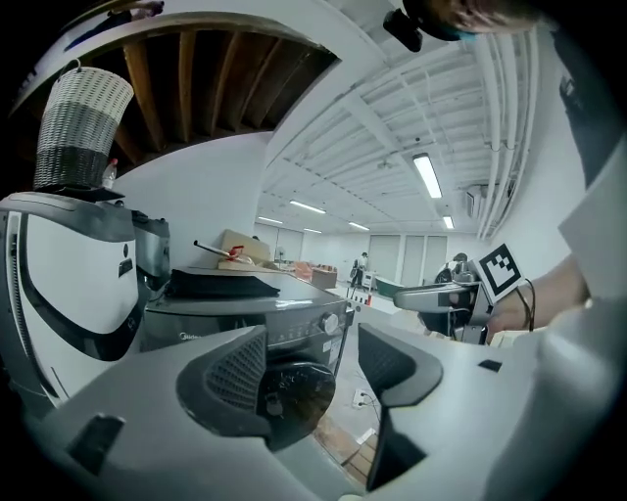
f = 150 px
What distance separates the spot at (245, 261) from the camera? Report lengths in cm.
It's 111.5 cm away.

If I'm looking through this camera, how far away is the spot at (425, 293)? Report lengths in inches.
6.6 in or so.

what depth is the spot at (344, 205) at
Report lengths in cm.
About 422.1 cm.

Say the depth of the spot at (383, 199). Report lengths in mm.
Somewhere near 3360 mm.

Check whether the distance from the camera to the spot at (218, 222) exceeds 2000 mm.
no

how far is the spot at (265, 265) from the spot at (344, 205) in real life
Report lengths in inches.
Roughly 132.5 in.

